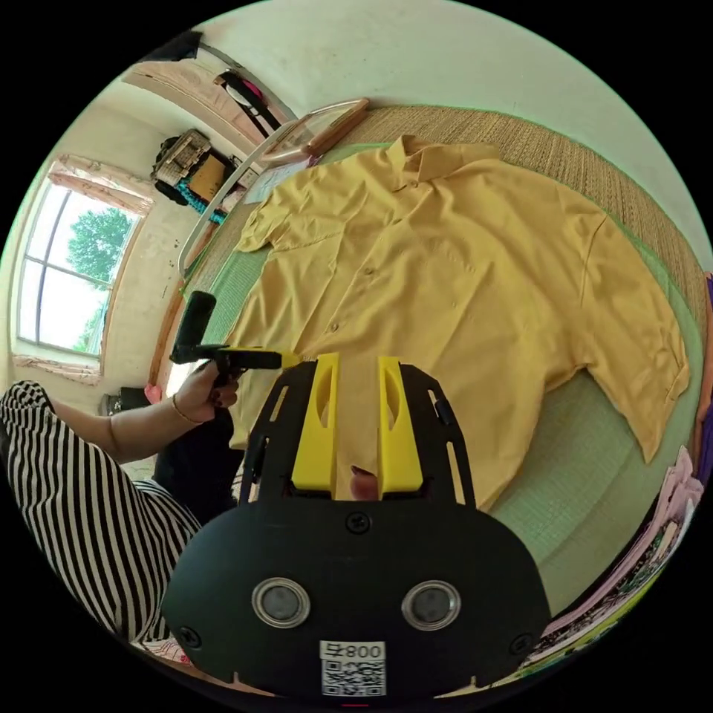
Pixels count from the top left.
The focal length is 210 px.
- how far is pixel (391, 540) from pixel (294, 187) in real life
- 0.661 meters
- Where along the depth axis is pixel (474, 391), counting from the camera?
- 0.212 meters
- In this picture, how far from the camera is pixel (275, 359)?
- 0.271 meters
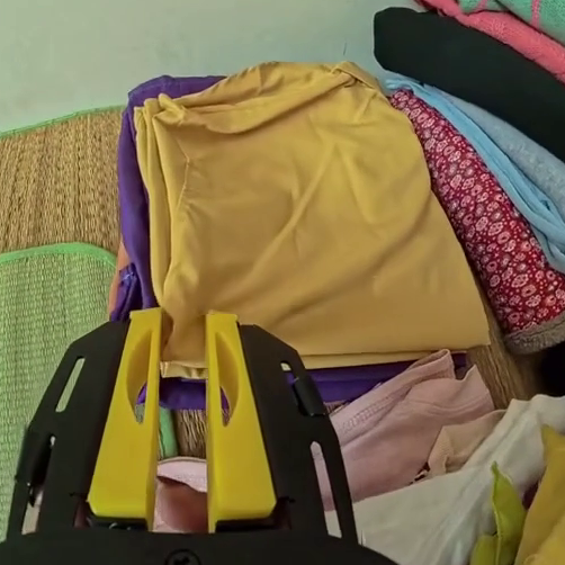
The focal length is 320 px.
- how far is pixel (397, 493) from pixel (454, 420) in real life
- 0.095 meters
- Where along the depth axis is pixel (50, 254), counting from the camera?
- 0.266 meters
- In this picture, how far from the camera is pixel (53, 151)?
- 0.349 meters
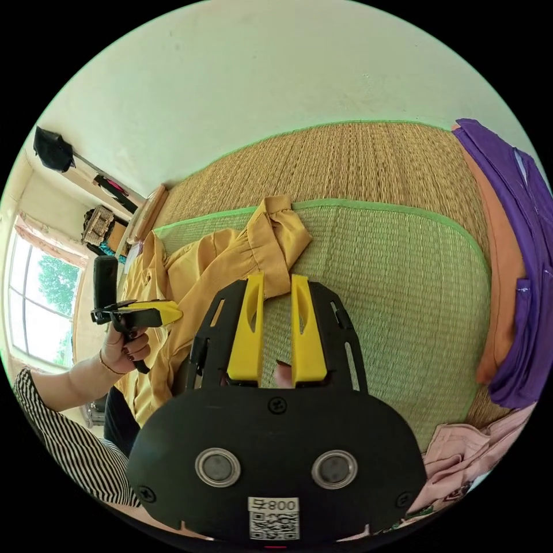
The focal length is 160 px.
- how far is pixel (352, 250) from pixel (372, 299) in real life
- 0.061 meters
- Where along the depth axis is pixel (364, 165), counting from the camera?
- 0.200 meters
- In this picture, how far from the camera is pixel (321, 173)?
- 0.233 meters
